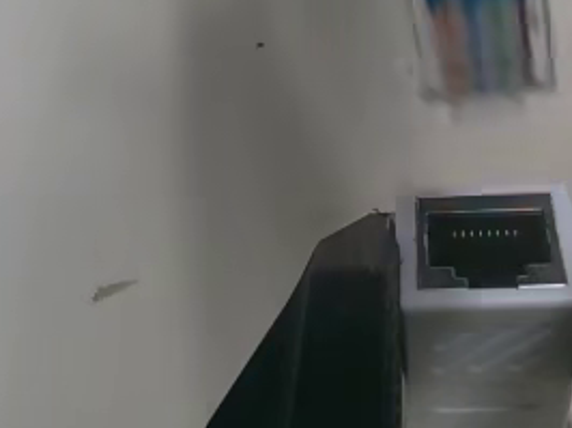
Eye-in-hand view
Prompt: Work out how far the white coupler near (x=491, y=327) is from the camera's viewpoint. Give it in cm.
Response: 8.5 centimeters

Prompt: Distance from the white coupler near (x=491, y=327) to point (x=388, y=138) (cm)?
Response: 7.4 centimeters

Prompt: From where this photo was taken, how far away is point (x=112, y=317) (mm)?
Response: 134 millimeters

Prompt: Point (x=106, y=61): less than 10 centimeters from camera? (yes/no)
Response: No

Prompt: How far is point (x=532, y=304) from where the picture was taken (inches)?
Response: 3.2 inches

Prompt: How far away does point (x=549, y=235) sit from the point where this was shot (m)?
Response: 0.088 meters

